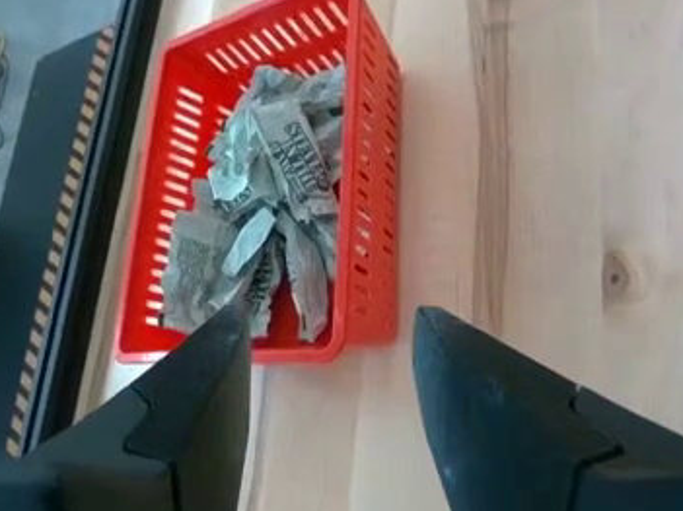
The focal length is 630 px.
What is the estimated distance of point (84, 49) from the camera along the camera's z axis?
2.11m

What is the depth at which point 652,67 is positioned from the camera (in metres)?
0.22

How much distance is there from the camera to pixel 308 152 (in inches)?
10.28

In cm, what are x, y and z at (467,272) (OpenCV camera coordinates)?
(4.6, 0.6, 24.1)

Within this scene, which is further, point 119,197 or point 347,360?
point 119,197

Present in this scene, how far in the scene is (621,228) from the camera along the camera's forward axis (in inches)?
8.50

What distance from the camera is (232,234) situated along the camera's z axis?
0.908 feet

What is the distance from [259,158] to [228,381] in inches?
7.84

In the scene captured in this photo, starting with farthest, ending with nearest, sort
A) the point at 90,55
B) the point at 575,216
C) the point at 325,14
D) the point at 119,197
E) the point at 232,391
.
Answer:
the point at 90,55 > the point at 119,197 > the point at 325,14 > the point at 575,216 > the point at 232,391

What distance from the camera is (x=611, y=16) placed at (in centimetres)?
23.6

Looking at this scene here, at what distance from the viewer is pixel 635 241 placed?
8.37 inches

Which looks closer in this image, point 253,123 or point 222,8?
point 253,123

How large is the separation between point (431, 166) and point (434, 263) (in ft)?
0.14

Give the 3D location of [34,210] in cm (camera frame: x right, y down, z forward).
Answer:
(-103.8, -14.9, 202.3)

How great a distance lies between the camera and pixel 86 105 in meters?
2.00

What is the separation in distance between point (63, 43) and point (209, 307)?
2.36 metres

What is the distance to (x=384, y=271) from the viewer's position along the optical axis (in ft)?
0.79

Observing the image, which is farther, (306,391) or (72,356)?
(72,356)

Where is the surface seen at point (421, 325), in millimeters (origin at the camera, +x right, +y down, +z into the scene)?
(12, 11, 103)

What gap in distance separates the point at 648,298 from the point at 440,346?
5.46 inches

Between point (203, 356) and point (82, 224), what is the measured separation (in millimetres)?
309

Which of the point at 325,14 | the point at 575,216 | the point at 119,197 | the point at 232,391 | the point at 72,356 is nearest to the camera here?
the point at 232,391

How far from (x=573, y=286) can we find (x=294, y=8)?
0.502ft
